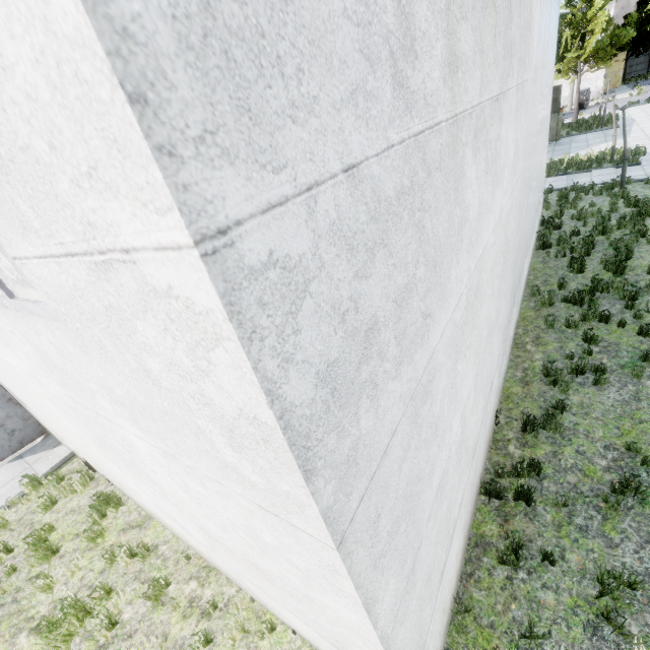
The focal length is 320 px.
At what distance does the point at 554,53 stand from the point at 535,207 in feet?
16.8

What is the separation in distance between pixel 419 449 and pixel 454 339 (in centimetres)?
103

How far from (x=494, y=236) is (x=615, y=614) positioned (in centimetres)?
462

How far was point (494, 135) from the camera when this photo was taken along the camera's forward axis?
3.42 metres

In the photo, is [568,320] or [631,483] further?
[568,320]

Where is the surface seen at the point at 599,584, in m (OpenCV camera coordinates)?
(3.35, 3.16, 3.96)

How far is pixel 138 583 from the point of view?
5.35 meters

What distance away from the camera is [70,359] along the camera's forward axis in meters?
2.06

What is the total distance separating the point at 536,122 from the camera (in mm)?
7578

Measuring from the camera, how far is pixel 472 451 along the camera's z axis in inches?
168

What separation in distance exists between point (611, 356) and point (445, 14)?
7.70 m

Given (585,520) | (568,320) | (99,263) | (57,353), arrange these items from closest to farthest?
(99,263), (57,353), (585,520), (568,320)

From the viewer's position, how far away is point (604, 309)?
8.13 metres

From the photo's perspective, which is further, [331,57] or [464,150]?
[464,150]

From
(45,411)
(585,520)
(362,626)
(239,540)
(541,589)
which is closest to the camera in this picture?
(362,626)

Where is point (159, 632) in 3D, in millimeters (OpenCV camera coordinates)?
(-2388, 4446, 4703)

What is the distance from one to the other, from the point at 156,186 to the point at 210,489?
1939mm

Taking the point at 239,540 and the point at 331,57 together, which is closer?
the point at 331,57

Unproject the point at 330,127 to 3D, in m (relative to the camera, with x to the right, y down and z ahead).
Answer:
(0.02, -0.65, 1.07)

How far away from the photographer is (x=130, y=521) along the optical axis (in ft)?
20.9

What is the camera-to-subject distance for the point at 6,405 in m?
8.72

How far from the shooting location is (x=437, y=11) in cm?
175

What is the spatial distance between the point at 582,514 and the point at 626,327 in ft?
16.5
